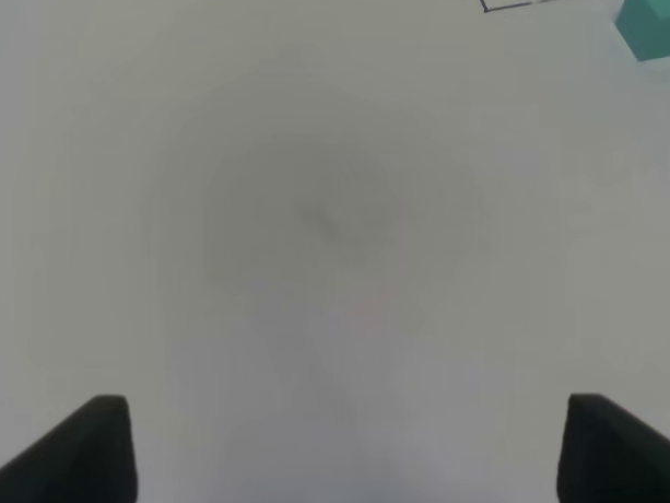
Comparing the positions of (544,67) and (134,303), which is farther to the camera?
(544,67)

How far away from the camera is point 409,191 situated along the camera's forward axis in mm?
416

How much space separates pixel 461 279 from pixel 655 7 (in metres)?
0.231

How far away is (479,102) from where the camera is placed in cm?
44.9

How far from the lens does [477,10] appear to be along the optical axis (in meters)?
0.493

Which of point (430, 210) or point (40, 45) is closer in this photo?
point (430, 210)

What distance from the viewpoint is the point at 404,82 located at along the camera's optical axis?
46.1 centimetres

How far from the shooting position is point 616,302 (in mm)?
373

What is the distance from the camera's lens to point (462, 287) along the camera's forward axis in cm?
38.2

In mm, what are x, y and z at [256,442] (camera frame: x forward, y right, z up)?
(342, -40, -97)

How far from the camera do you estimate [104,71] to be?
0.479 m

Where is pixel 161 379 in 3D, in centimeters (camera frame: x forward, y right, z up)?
(36.0, -9.4, -6.9)

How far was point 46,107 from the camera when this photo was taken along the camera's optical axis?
46.4cm

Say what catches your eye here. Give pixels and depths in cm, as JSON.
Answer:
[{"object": "teal-green cube", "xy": [648, 24], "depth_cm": 44.7}, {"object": "pale counter", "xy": [330, 108], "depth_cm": 45.3}]

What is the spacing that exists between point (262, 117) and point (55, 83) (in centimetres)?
15.5

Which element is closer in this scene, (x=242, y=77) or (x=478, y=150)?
(x=478, y=150)

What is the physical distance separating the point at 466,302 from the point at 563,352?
57mm

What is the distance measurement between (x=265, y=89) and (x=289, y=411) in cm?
22.9
